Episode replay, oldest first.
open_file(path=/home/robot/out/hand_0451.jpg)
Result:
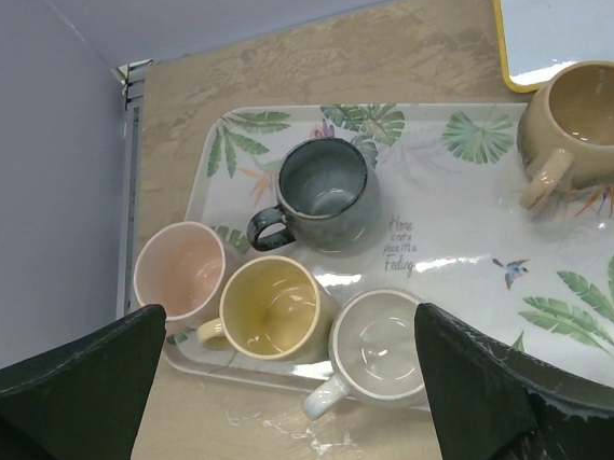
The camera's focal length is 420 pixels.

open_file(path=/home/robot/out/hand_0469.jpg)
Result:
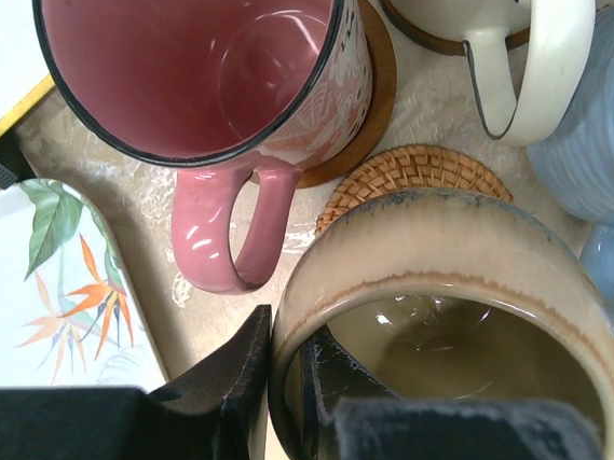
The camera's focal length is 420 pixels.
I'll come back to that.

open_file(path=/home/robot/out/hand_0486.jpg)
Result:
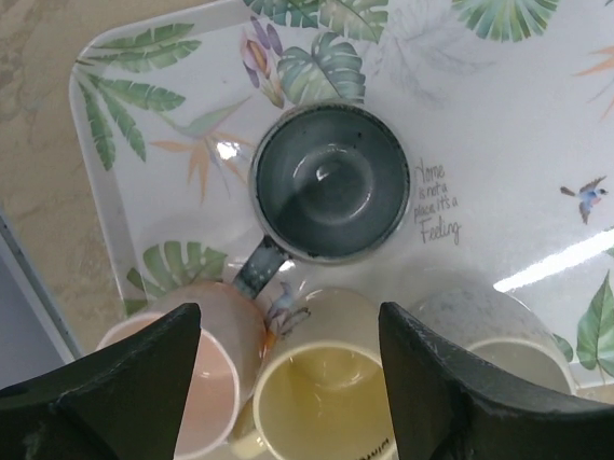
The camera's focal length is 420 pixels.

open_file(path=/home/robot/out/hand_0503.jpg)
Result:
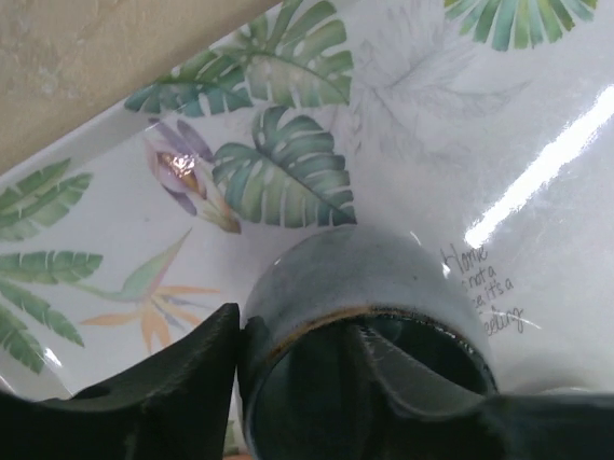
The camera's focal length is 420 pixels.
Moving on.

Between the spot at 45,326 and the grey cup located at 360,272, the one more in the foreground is the grey cup located at 360,272.
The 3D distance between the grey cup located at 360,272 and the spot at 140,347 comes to one hundred forty-one millimetres.
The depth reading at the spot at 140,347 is two hundred twenty-one millimetres.
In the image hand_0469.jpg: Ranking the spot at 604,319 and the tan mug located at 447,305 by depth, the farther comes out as the tan mug located at 447,305.
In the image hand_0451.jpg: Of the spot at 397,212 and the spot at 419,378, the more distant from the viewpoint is the spot at 397,212.
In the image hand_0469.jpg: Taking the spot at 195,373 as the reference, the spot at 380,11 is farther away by one hundred thirty-two millimetres.
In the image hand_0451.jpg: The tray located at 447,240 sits four hundred three millimetres from the camera.
